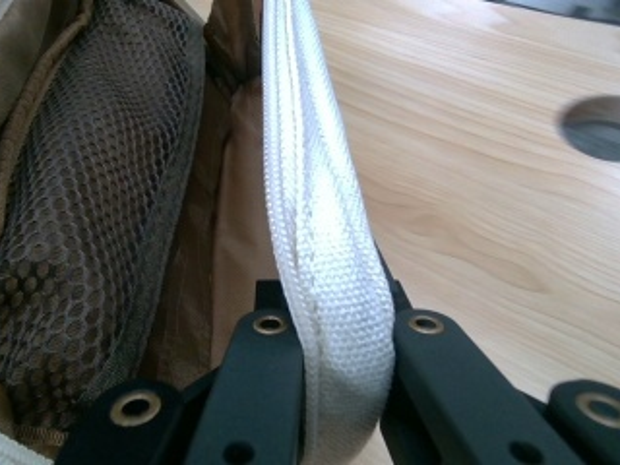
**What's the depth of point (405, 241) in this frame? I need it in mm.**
205

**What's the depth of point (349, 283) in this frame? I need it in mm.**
75

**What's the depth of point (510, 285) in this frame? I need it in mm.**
185

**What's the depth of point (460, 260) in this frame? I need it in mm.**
195

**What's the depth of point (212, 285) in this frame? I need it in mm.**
203

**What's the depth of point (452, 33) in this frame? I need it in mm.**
292

